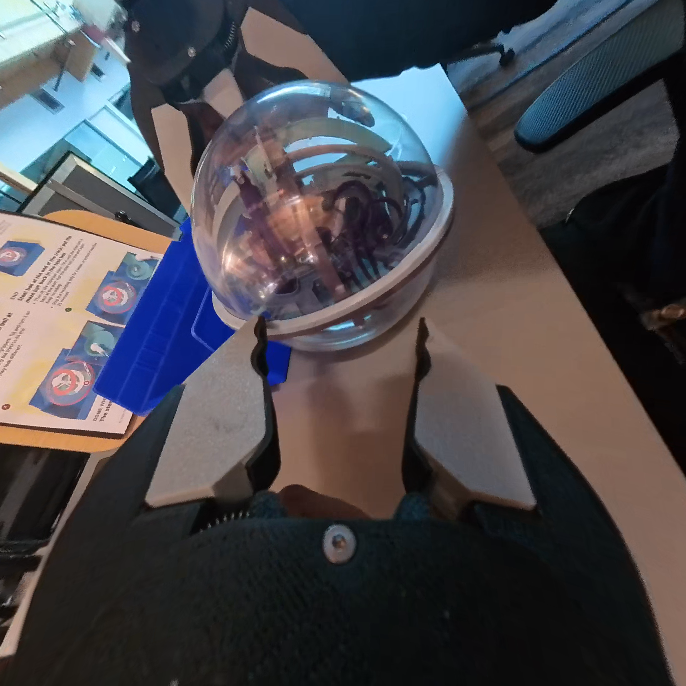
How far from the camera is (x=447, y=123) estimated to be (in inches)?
12.23

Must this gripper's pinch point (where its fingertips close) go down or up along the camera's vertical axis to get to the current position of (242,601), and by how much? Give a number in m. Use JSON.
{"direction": "down", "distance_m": 0.054}

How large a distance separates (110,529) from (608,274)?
16.33 inches

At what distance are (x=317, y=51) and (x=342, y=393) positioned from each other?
0.230 metres

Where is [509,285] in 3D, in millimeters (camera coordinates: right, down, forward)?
(106, -37, 184)

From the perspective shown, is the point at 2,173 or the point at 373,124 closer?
the point at 373,124

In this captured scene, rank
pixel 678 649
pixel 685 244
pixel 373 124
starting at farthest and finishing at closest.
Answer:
pixel 685 244, pixel 373 124, pixel 678 649

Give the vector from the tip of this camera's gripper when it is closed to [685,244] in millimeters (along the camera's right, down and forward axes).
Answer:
(262, -61, 68)

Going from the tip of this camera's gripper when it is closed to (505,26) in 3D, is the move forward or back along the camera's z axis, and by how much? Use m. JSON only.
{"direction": "forward", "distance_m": 0.112}

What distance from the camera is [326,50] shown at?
0.855 ft

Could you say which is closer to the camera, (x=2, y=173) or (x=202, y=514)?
(x=202, y=514)

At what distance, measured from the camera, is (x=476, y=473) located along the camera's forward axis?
0.065m

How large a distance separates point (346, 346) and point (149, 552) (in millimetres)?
146

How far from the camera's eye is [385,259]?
0.141 metres

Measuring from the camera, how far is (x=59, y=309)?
14.67 inches

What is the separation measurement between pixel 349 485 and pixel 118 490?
151 millimetres

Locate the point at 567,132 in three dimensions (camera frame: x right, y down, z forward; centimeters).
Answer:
(23.8, -22.2, 30.4)

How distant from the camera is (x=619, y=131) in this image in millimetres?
1011

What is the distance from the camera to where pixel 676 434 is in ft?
0.747

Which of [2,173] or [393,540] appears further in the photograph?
[2,173]

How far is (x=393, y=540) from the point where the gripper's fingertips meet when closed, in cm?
11.4

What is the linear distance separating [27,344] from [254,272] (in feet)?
1.273

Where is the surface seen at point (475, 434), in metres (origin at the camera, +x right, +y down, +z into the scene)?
(0.034, 0.023, 0.074)

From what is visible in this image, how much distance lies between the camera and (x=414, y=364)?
0.201 m

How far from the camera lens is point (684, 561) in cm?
9.9

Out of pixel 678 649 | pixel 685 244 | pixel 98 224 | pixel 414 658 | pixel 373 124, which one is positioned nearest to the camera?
pixel 414 658

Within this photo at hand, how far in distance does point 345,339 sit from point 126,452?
0.407 ft
